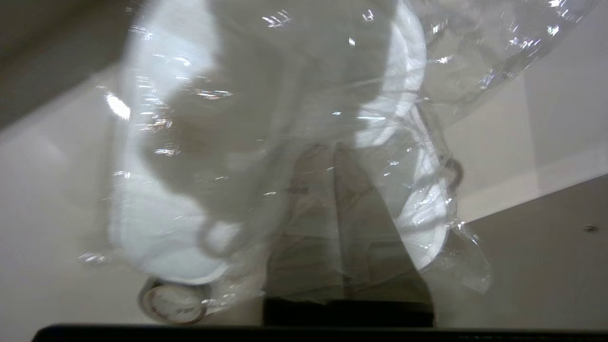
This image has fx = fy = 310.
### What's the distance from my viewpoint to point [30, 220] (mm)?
approximately 215 millimetres

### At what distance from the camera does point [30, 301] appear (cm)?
approximately 26 centimetres

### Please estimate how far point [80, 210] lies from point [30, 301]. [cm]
approximately 12 centimetres

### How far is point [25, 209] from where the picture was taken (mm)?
approximately 210 millimetres

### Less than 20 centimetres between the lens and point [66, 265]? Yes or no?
no

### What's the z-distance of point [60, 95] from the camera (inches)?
approximately 7 inches

